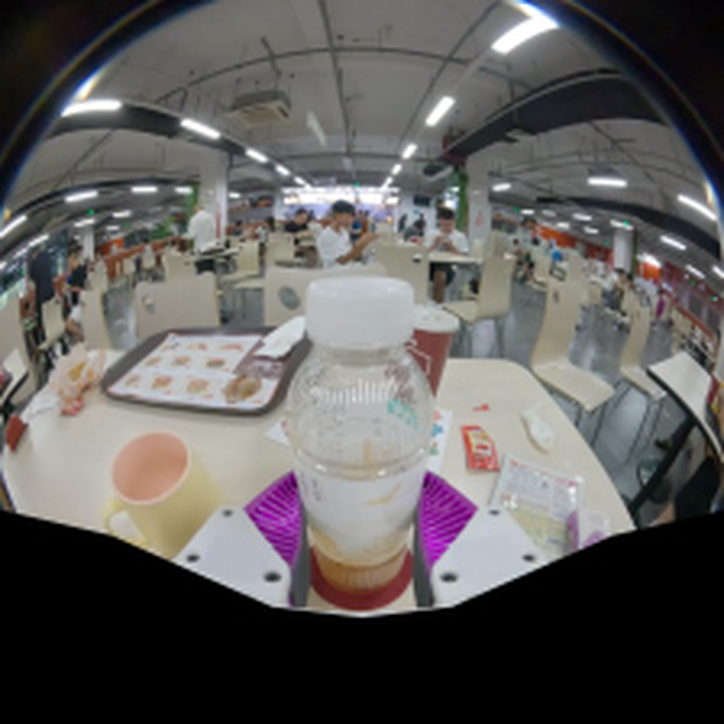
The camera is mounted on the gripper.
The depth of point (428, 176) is 6.37 metres.
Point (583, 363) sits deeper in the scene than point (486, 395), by 1.88 metres.
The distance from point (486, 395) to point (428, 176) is 8.00 metres.
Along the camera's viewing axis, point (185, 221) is 5.73 metres out.
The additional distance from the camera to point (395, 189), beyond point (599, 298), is 3.60 metres.
